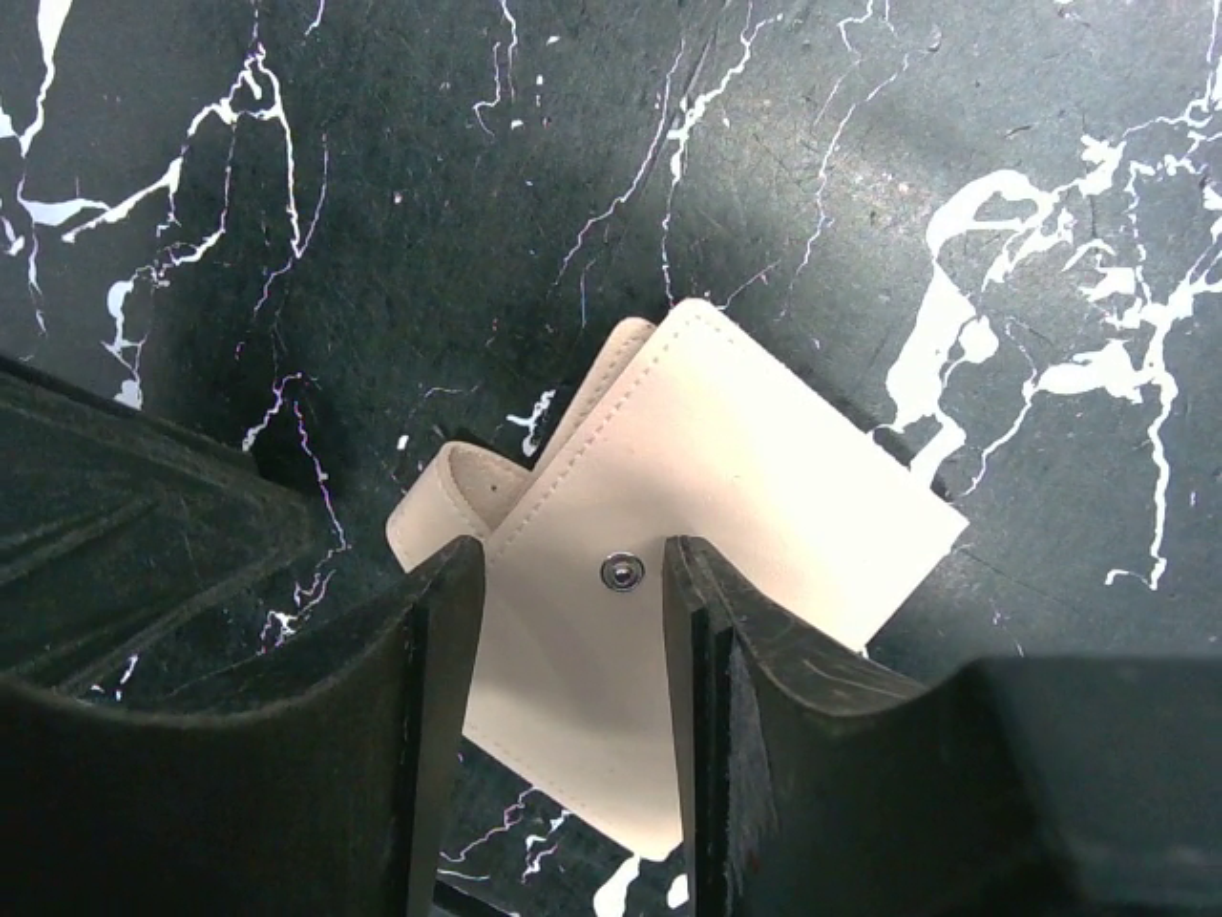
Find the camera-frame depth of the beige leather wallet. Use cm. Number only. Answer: 14.6
